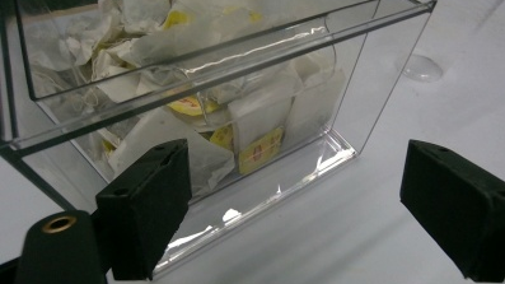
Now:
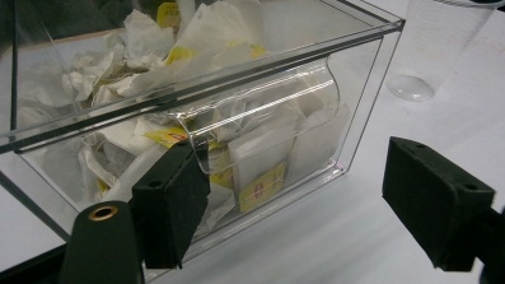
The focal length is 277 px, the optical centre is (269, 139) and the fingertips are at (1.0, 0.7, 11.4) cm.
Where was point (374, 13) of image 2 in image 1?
out of view
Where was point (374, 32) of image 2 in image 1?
[405, 14]
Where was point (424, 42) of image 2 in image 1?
[435, 20]
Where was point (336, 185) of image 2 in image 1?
[348, 168]
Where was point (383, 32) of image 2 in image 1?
[414, 14]
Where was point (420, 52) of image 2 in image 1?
[430, 30]
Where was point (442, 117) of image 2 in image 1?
[450, 99]
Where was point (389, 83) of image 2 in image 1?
[398, 62]
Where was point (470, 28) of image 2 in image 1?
[486, 6]
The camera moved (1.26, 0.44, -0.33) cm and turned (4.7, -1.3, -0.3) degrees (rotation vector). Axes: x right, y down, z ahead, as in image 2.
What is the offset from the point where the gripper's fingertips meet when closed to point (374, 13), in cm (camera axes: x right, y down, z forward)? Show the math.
Same point in image 1: out of view, so can't triangulate
Estimated depth: about 13.2 cm
Right of the camera = (x - centre x) * depth / focal length = (374 - 269) * 13.2 / 277 = 5.0 cm
Down from the camera = (y - centre y) * depth / focal length = (13 - 139) * 13.2 / 277 = -6.0 cm
From the fingertips = (right, down, depth) - fingertips = (5.0, -6.0, 13.2) - (1.0, 0.7, 11.4) = (4.0, -6.7, 1.8) cm
If I closed now, would that point be between the fingertips? no
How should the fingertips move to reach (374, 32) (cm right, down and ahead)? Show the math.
Same point in image 1: (405, 14)
Lens distortion: small
Corrected for the turn = (405, 14) rotated by (-4.7, 1.3, 0.3) degrees = (409, 40)
Shift in x = 409 - 374 = 35 px
Pixels from centre = 409 - 269 = 140 px
Depth = (focal length * move right - pixels from centre * move ahead) / shift = (277 * 1.26 - 140 * (-0.33)) / 35 = (349.02 - (-46.2)) / 35 = 395.22 / 35 = 11.3 cm
Right of the camera = (x - centre x) * depth / focal length = (374 - 269) * 11.3 / 277 = 4.3 cm
Down from the camera = (y - centre y) * depth / focal length = (32 - 139) * 11.3 / 277 = -4.4 cm
From the fingertips = (right, down, depth) - fingertips = (4.3, -4.4, 11.3) - (1.0, 0.7, 11.4) = (3.3, -5.1, -0.1) cm
If I closed now, would that point be between the fingertips? no
